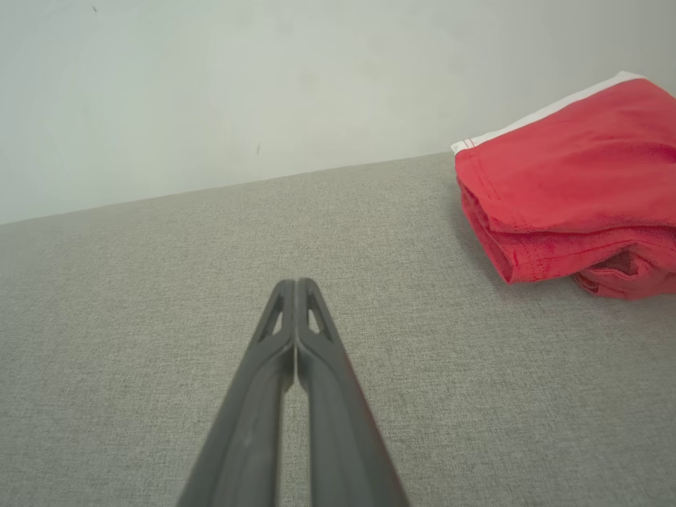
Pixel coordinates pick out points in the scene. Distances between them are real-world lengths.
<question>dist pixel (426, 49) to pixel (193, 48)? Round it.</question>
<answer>approximately 35 centimeters</answer>
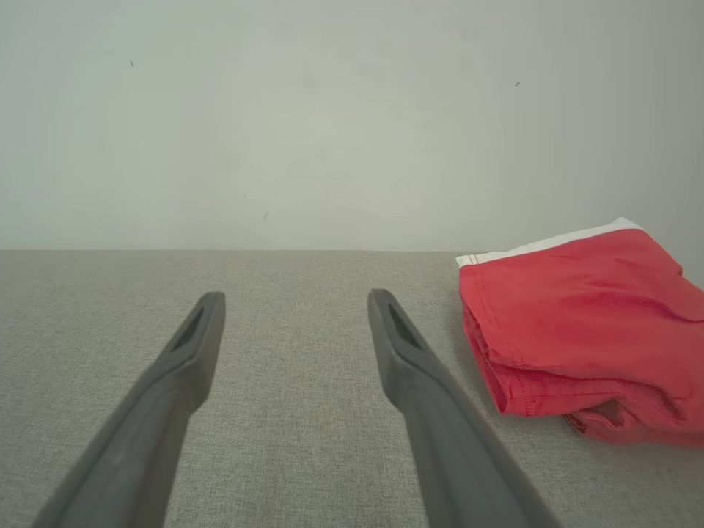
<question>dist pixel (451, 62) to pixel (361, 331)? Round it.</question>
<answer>approximately 44 centimeters</answer>
